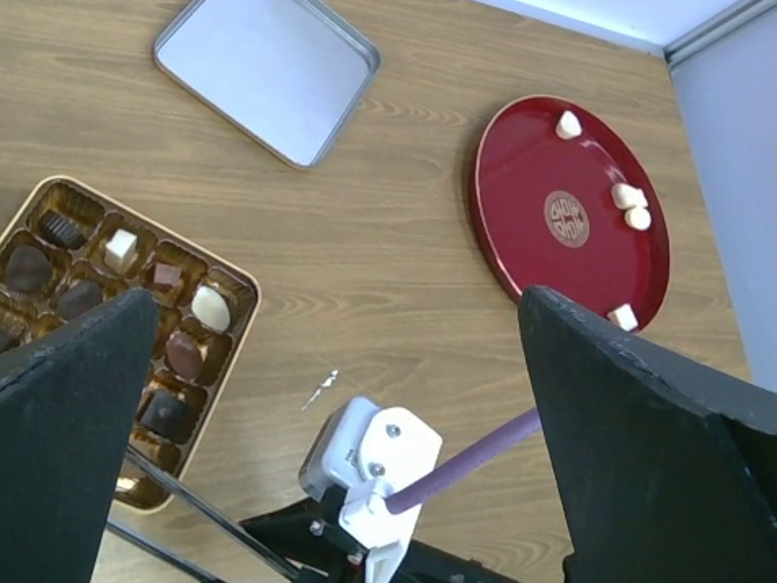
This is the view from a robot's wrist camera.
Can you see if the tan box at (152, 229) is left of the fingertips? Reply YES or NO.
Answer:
YES
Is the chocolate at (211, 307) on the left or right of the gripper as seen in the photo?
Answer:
Left
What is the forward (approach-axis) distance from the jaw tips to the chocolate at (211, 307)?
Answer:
7.3 inches
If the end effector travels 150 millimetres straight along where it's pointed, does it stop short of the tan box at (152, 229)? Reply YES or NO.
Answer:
YES
